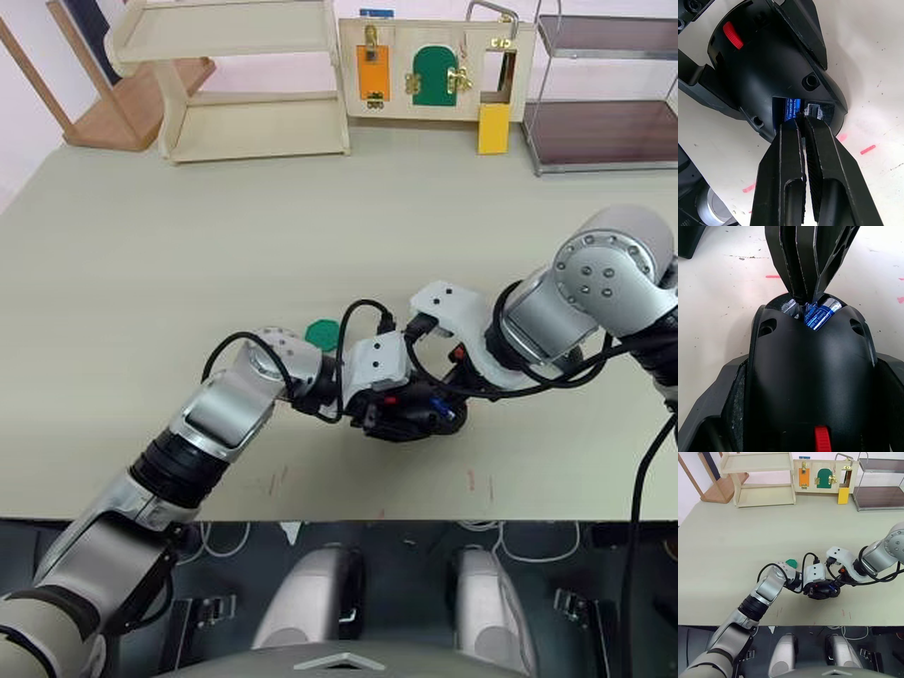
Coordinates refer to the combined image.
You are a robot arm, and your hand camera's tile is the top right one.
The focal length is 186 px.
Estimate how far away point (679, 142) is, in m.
0.17
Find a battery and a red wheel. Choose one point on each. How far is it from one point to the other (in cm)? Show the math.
Battery: at (786, 109), depth ≈ 11.1 cm
Red wheel: at (732, 35), depth ≈ 10.7 cm
Offset in the image plane ≈ 5.3 cm
Depth offset = 11.1 − 10.7 = 0.4 cm
Total distance = √(offset in the image plane² + depth offset²) = √(5.3² + 0.4²) = 5.3 cm
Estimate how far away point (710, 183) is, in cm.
16.9
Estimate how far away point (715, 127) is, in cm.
15.5
